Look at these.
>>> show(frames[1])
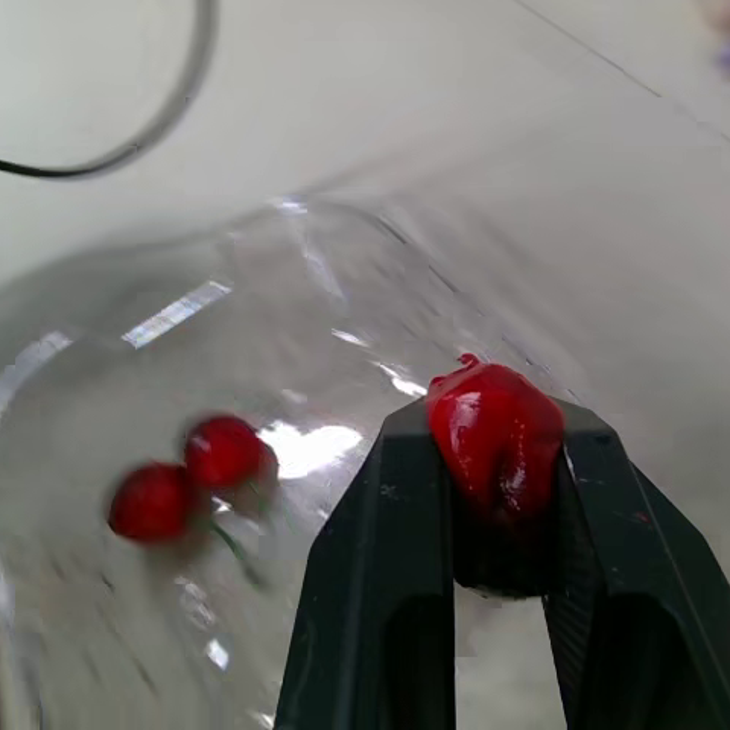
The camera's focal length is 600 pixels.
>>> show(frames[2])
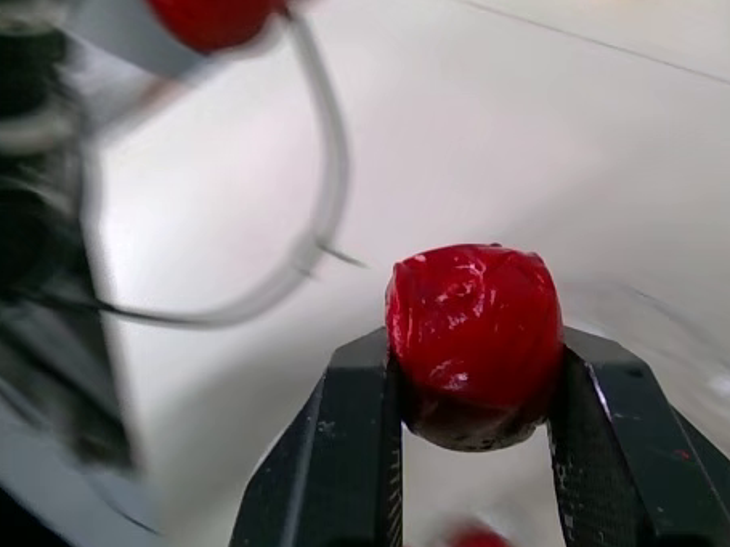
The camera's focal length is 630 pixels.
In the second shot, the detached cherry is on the right.
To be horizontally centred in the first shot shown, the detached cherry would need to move right.
